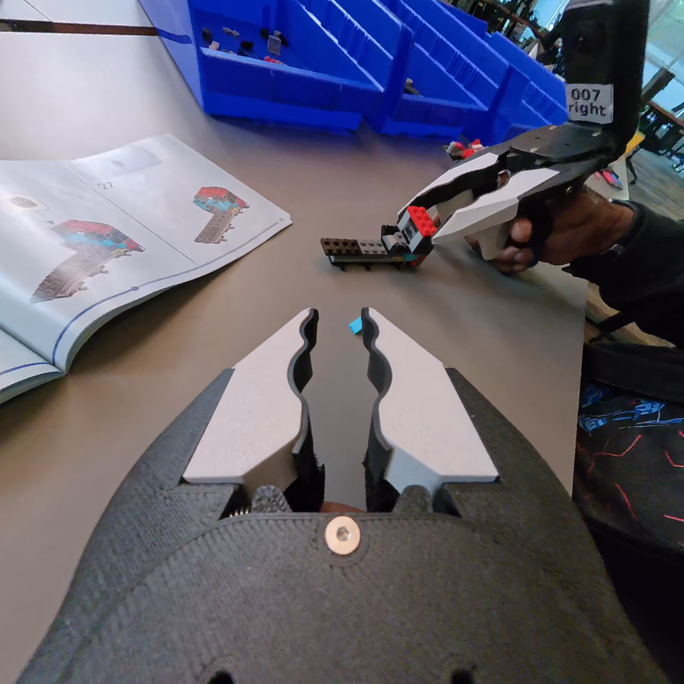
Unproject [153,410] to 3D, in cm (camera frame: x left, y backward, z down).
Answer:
(9.3, -14.2, 3.4)

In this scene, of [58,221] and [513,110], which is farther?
[513,110]

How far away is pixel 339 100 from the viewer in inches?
12.27

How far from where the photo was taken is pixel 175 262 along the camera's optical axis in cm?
17.9

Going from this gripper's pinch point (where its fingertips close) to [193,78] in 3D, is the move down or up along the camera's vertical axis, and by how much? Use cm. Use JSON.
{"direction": "up", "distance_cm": 23.1}

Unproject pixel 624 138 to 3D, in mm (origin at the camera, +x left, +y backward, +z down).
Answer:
(-228, -232, -164)

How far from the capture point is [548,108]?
1.796ft

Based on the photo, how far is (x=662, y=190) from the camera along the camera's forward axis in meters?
4.070

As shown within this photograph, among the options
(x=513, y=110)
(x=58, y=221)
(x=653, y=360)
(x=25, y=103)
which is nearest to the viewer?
(x=58, y=221)

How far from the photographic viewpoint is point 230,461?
0.067 metres

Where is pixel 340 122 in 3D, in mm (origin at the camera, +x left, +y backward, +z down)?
(2, -343, -263)

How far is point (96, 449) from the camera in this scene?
0.418ft

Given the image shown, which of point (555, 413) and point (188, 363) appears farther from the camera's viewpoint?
point (555, 413)

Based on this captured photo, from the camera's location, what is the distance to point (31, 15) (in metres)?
0.267

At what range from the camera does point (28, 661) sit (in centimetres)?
9.5

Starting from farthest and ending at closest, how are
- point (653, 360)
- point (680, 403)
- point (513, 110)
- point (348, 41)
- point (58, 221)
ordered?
point (513, 110) → point (348, 41) → point (653, 360) → point (680, 403) → point (58, 221)

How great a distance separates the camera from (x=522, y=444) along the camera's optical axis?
0.231ft

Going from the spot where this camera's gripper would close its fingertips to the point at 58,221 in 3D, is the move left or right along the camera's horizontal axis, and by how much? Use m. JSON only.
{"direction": "left", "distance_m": 0.157}

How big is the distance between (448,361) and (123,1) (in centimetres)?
55.3

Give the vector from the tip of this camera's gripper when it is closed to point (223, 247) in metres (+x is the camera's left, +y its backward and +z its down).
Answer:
(0.085, -0.054, -0.052)

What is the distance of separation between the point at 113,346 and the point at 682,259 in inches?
18.52

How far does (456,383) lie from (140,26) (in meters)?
0.512

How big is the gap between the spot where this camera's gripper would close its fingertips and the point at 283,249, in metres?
0.105

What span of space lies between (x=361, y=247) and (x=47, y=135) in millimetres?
239

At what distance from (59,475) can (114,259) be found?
0.357 ft

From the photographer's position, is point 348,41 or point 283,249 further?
point 348,41

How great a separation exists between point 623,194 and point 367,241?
110.1 cm
